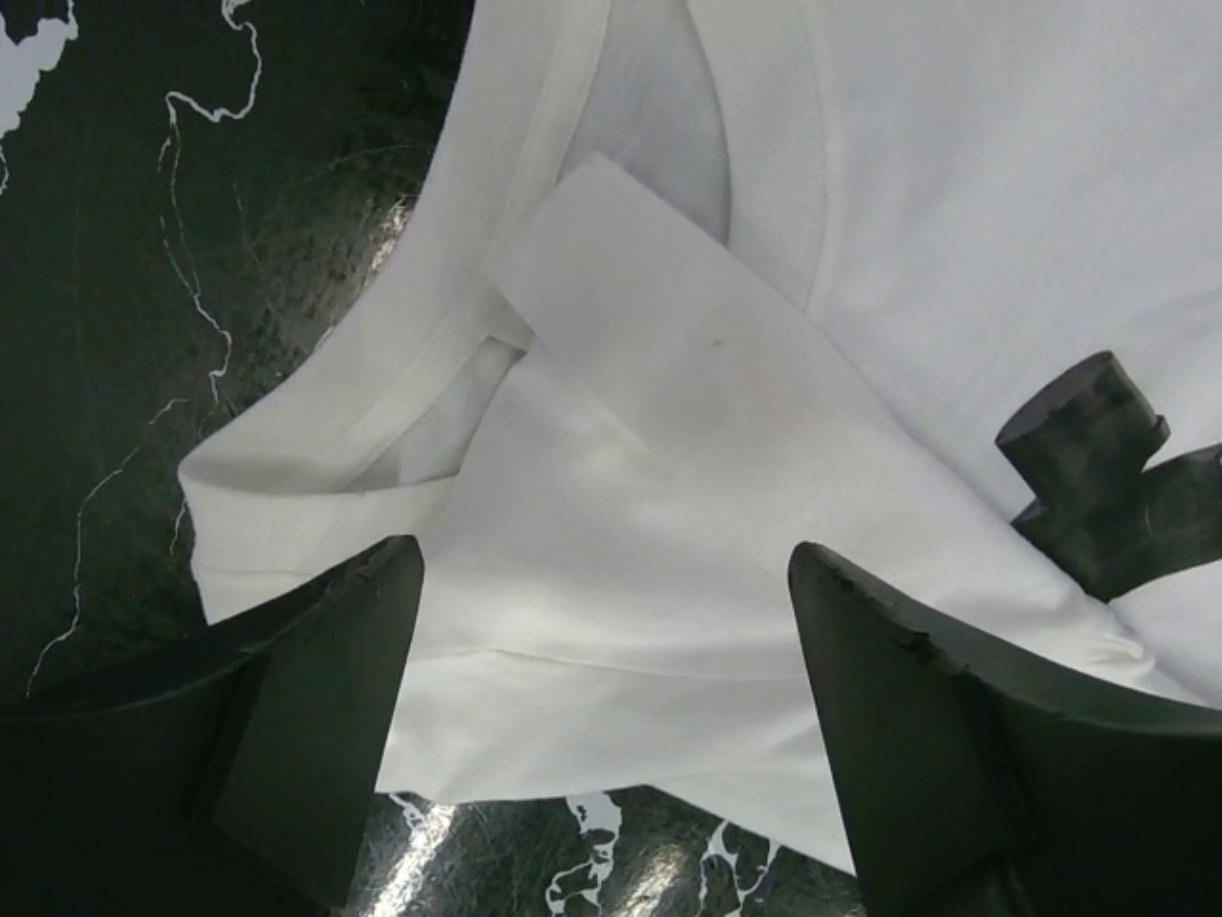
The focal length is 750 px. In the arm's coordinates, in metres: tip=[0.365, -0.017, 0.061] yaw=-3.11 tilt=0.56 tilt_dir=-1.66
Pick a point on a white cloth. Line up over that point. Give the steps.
White cloth: at (969, 201)
Spot straight below the gripper: (591, 482)
Offset right in the image ~ 0.090 m
Offset up in the image ~ 0.072 m
Image right, in the arm's axes = (cos(yaw), sin(yaw)) = (cos(-3.11), sin(-3.11)) = (-1.000, -0.032)
Image up, in the arm's axes = (-sin(yaw), cos(yaw)) = (0.032, -1.000)
Move = offset right * image right + offset up * image up = 0.090 * (-1.000, -0.032) + 0.072 * (0.032, -1.000) = (-0.088, -0.075) m
Target = tip + move = (0.365, -0.017) + (-0.088, -0.075) = (0.277, -0.092) m
Distance to move = sqrt((-0.088)**2 + (-0.075)**2) = 0.116 m
Lined up before the move (within 0.02 m)? 0.116 >= 0.02, so no
